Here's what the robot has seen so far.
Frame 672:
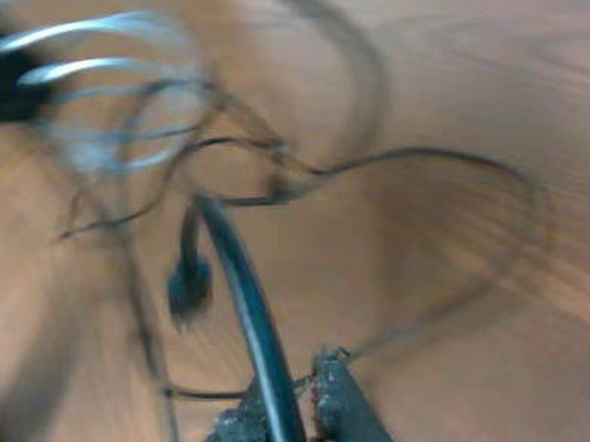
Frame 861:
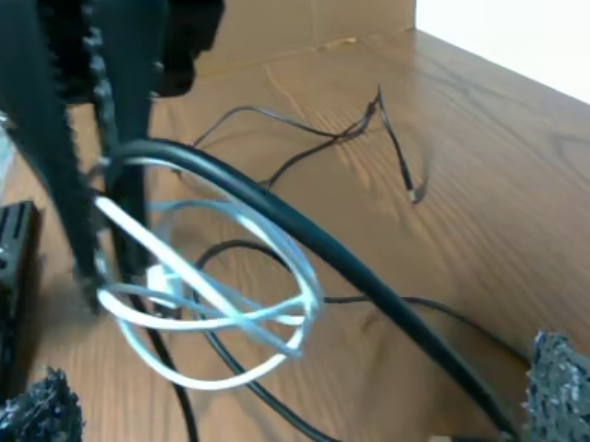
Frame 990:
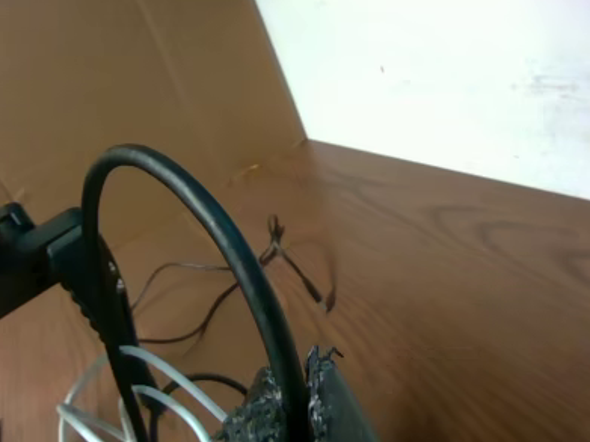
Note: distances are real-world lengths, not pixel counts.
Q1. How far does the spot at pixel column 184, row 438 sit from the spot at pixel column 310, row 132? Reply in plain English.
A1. The actual distance between the spot at pixel column 310, row 132 and the spot at pixel column 184, row 438 is close to 76.8 centimeters.

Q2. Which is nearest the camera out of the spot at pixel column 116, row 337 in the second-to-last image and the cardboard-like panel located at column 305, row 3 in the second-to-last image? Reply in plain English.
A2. Out of the spot at pixel column 116, row 337 in the second-to-last image and the cardboard-like panel located at column 305, row 3 in the second-to-last image, closest to the camera is the spot at pixel column 116, row 337 in the second-to-last image.

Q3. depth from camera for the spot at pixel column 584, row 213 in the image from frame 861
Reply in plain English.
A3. The distance between the lens and the spot at pixel column 584, row 213 in the image from frame 861 is 48.5 centimeters.

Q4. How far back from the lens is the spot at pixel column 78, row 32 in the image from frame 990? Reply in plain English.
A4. The spot at pixel column 78, row 32 in the image from frame 990 lies at roughly 88.7 centimeters from the camera.

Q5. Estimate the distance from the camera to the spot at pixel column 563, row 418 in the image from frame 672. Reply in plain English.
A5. Measured from the camera, the spot at pixel column 563, row 418 in the image from frame 672 is 26.9 centimeters away.

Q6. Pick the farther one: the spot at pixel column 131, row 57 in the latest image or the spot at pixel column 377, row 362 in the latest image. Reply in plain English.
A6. Of the spot at pixel column 131, row 57 in the latest image and the spot at pixel column 377, row 362 in the latest image, the one with the larger depth is the spot at pixel column 131, row 57 in the latest image.

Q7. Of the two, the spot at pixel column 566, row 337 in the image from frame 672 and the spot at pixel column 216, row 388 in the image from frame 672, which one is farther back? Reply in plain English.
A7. Of the spot at pixel column 566, row 337 in the image from frame 672 and the spot at pixel column 216, row 388 in the image from frame 672, the camera is farther from the spot at pixel column 216, row 388 in the image from frame 672.

